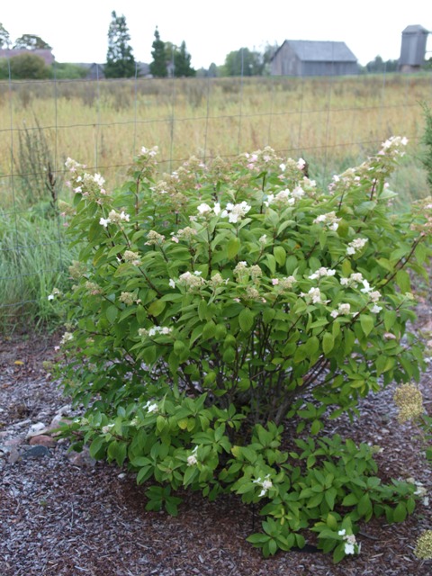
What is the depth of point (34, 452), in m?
3.055
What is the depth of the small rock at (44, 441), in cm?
313.5
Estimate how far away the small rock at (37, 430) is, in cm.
325.6
